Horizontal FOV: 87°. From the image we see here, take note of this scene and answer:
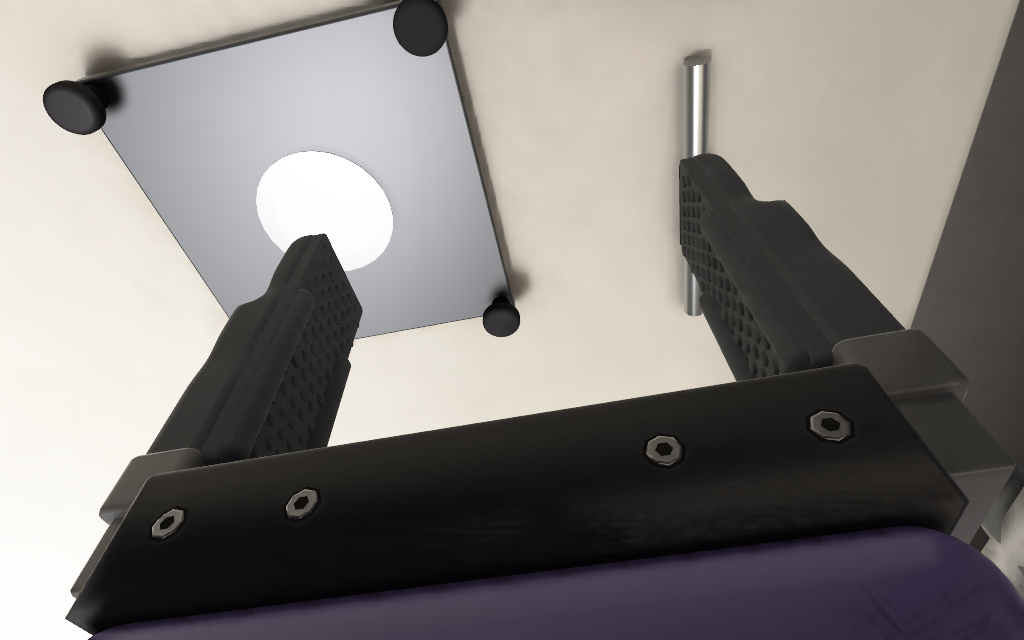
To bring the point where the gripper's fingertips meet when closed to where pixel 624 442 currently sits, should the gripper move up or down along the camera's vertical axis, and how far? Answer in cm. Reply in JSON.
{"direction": "down", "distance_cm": 3.6}

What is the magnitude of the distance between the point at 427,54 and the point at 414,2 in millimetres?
24

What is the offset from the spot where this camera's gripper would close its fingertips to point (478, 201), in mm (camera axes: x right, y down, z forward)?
(-21, -58, 216)

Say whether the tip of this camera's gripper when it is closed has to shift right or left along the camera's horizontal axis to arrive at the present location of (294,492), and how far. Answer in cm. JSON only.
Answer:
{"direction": "left", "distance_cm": 2.6}

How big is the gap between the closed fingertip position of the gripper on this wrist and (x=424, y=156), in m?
0.219

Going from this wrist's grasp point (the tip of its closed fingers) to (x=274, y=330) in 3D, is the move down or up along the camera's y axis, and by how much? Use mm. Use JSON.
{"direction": "down", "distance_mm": 24}

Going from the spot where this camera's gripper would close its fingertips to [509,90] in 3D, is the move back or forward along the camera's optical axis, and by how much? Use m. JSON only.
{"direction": "forward", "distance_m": 0.185}

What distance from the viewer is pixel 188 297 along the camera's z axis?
16.78 inches

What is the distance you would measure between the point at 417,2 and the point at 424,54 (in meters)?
0.024

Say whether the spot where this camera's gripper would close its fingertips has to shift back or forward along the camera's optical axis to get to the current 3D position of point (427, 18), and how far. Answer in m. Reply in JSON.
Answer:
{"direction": "forward", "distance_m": 0.124}

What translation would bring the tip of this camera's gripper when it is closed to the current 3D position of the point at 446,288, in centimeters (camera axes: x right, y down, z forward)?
(-4.8, -0.2, 25.9)

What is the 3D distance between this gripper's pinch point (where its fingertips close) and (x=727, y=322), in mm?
62

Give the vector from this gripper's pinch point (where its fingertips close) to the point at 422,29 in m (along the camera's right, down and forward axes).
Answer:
(-0.045, -0.127, 0.127)

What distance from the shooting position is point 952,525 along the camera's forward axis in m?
0.052

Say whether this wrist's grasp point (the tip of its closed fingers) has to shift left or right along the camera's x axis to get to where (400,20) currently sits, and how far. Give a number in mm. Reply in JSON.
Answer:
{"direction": "left", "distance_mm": 55}

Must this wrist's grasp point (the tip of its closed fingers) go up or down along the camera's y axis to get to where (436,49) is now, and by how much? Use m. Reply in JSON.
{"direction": "up", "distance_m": 0.120}

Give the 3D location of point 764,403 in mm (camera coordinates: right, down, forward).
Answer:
(29, 10, 63)

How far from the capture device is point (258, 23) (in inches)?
12.21

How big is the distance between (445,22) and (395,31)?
26 millimetres

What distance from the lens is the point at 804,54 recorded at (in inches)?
12.97
